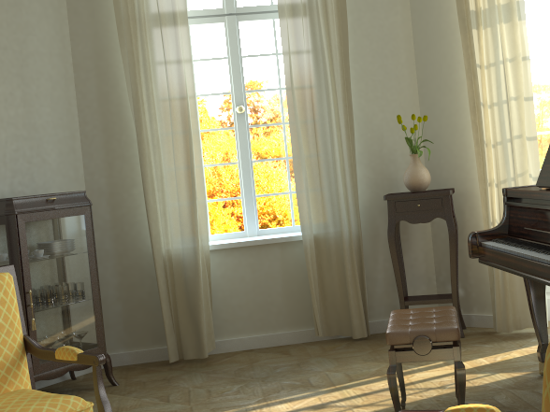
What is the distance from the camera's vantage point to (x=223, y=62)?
6838 millimetres

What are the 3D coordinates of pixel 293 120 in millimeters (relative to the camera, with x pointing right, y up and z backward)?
(142, 659, -6406)

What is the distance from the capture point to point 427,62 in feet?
21.5

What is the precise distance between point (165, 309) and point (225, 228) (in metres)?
0.92

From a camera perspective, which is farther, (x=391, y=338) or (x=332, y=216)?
(x=332, y=216)

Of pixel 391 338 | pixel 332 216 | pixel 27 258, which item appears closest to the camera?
pixel 391 338

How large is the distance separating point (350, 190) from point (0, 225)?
8.45 ft

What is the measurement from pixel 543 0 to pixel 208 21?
2677mm

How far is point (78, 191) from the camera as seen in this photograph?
6432mm

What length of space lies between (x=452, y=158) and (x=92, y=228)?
2.80 metres

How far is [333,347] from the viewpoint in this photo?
6.38 meters

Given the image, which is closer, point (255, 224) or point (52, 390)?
point (52, 390)

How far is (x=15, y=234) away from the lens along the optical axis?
5.40 m

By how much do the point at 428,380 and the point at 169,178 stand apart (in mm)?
2503

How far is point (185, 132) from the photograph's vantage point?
6.27 meters

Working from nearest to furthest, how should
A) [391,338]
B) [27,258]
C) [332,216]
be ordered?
1. [391,338]
2. [27,258]
3. [332,216]

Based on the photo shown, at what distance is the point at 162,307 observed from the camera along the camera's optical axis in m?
6.32

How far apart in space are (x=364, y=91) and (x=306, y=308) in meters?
1.81

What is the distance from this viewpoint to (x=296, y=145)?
6.42 m

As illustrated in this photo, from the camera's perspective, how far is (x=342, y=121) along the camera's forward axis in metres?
6.46

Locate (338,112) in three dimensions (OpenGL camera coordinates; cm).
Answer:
(49, 73, -642)

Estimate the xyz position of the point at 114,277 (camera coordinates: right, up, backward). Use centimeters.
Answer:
(-124, -55, -653)

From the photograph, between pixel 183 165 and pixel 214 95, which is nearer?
pixel 183 165
